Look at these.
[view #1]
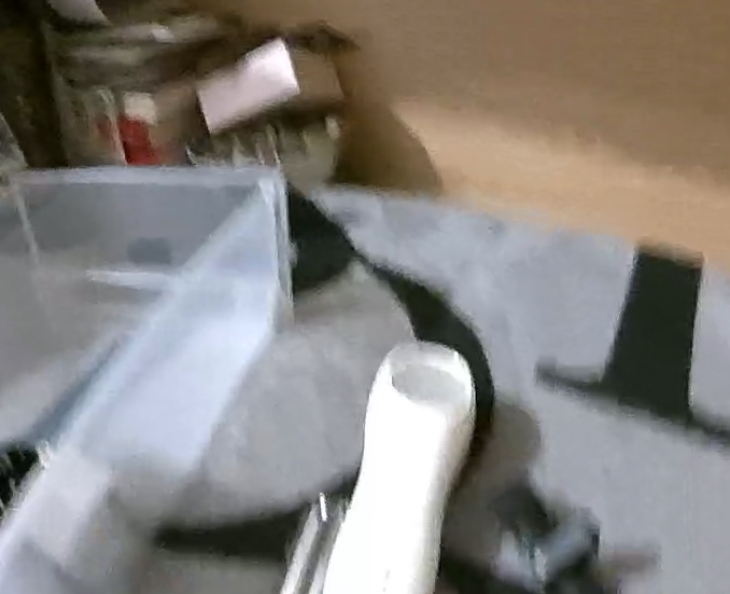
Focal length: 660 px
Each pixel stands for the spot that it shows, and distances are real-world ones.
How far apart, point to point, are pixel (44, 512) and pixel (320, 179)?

12.8 inches

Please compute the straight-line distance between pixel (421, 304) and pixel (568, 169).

6.7 inches

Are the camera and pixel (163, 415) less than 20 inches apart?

yes

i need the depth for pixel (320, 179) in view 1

17.6 inches

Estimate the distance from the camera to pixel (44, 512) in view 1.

6.1 inches

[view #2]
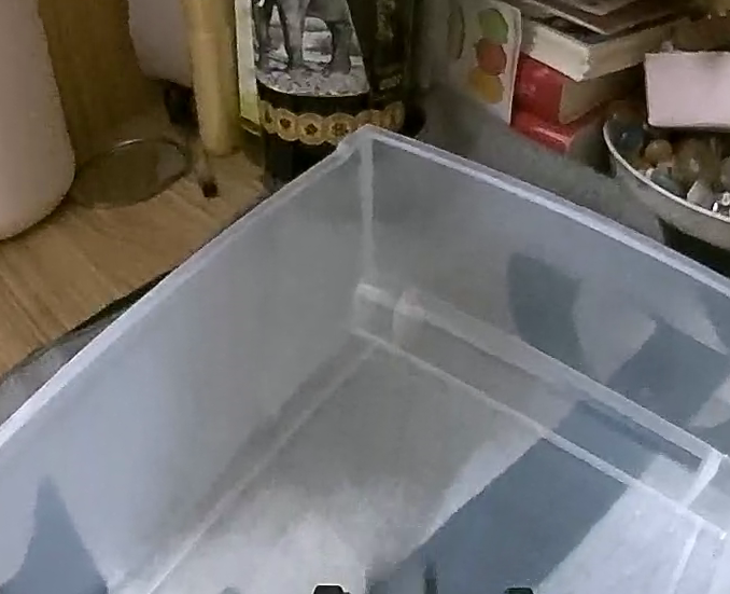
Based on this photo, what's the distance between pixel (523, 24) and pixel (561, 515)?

8.0 inches

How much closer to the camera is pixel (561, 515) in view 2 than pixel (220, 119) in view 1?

9.5 inches

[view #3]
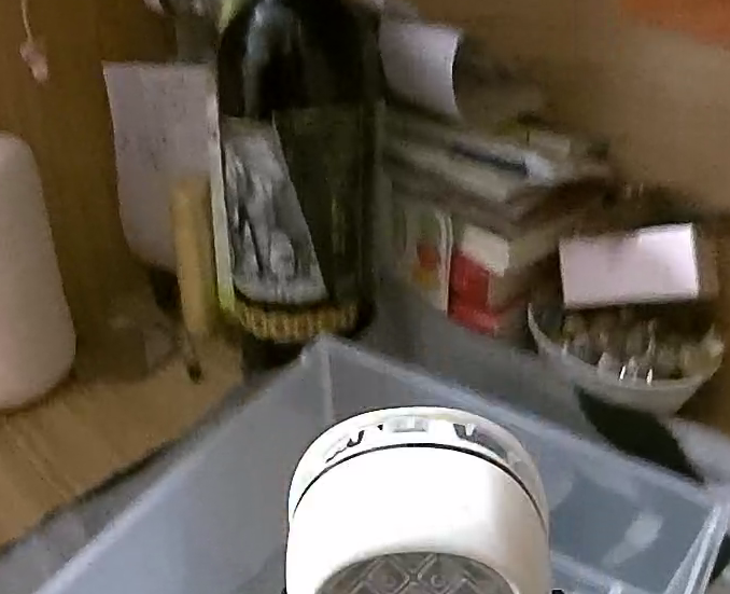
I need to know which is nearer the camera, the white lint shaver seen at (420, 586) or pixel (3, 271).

the white lint shaver seen at (420, 586)

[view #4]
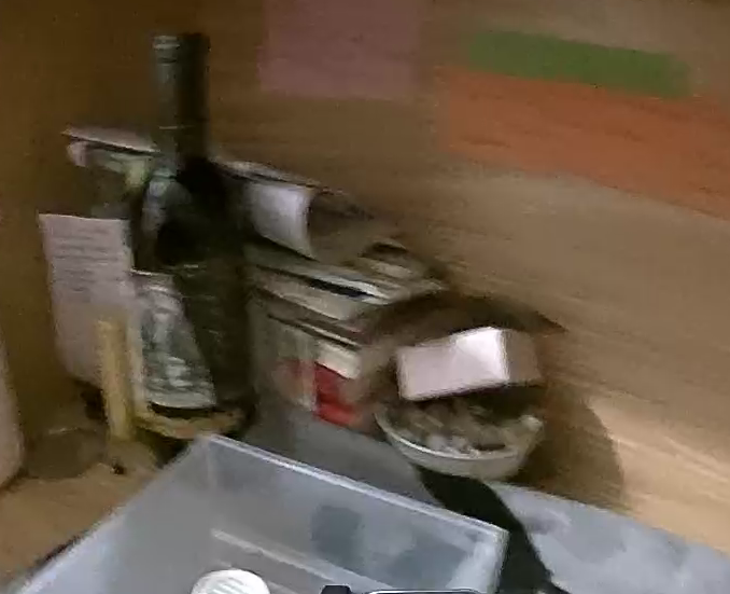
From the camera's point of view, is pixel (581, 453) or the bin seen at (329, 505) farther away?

pixel (581, 453)

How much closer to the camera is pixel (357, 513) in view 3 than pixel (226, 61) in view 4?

18.7 inches

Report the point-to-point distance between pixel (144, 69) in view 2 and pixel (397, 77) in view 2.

8.4 inches

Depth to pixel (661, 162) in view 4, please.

14.7 inches

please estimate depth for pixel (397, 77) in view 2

10.4 inches

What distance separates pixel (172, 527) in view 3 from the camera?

7.9 inches

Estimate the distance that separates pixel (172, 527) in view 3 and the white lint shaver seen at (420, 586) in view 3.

5.5 inches

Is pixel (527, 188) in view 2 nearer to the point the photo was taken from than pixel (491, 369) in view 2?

yes

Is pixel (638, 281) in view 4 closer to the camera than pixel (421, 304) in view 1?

no

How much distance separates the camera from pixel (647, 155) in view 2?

10.8 inches

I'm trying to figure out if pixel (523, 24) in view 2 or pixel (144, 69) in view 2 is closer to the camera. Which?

pixel (523, 24) in view 2

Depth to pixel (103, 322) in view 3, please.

17.6 inches

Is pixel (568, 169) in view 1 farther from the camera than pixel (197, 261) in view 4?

yes

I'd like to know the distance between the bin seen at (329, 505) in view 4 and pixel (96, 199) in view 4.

13.9 inches

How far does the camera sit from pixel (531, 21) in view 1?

15.6 inches

